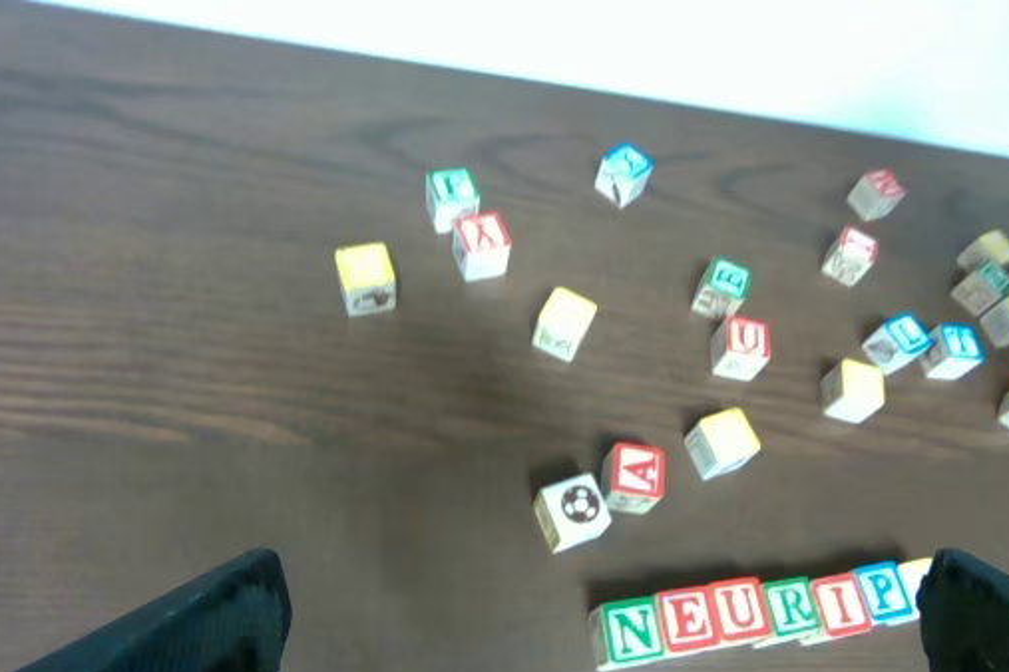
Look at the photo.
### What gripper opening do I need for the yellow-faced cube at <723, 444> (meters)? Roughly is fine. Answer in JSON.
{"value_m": 0.04}

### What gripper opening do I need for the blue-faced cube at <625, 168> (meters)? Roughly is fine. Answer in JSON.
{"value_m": 0.04}

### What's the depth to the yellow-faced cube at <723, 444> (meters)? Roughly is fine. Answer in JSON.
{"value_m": 0.39}

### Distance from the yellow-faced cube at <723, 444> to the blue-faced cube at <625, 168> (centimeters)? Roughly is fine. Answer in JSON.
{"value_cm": 23}

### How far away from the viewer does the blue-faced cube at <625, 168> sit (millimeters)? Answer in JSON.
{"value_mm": 491}

